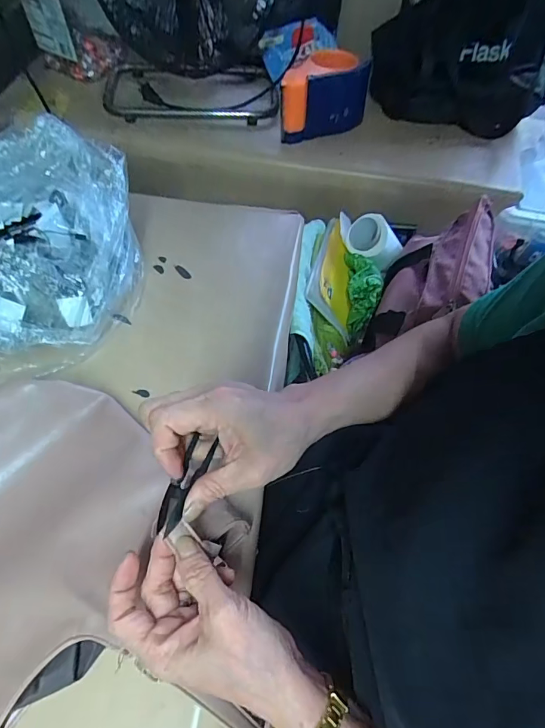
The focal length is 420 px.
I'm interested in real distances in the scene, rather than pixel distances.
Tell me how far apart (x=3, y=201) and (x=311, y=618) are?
1.824 ft

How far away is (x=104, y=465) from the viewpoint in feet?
1.267

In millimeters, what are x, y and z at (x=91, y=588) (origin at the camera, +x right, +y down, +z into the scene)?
(-141, 176, 307)

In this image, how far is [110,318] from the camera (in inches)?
19.86

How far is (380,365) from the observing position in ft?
1.214

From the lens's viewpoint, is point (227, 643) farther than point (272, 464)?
No

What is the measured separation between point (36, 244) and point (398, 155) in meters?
0.587

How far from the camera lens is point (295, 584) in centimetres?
40.2

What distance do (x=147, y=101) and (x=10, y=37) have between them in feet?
0.796

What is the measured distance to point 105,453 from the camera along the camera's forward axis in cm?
39.7

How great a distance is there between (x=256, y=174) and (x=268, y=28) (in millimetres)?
231

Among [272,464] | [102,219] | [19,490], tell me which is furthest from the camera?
[102,219]

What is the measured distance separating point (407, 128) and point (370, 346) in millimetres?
443

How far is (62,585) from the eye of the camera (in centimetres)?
31.1

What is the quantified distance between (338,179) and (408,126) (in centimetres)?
18.7

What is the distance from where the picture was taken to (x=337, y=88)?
73.3cm

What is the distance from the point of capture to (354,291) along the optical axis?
638 mm

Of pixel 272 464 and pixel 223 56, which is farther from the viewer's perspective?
pixel 223 56

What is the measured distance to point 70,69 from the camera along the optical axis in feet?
2.759

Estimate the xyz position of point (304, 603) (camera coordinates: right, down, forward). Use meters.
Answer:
(0.031, 0.235, 0.380)

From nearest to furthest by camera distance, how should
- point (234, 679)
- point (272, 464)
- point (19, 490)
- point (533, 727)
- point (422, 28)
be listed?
point (533, 727) < point (234, 679) < point (272, 464) < point (19, 490) < point (422, 28)

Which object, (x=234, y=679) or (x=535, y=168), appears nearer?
(x=234, y=679)

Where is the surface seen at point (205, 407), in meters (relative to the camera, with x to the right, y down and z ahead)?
(-0.042, 0.030, 0.265)
